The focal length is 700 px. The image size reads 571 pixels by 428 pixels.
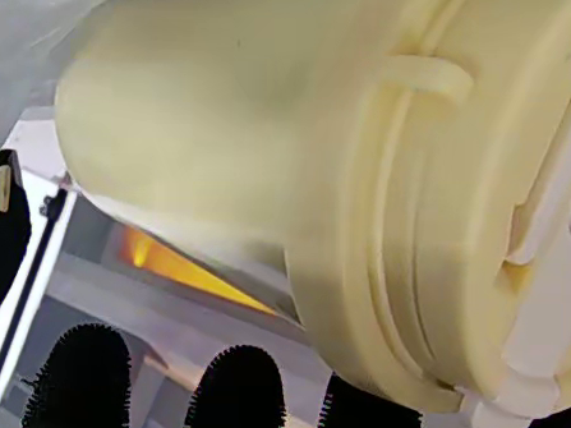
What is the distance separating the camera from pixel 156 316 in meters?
0.898

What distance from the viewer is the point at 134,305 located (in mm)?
934

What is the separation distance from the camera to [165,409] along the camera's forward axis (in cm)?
80.7

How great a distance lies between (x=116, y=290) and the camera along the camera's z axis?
97.2cm
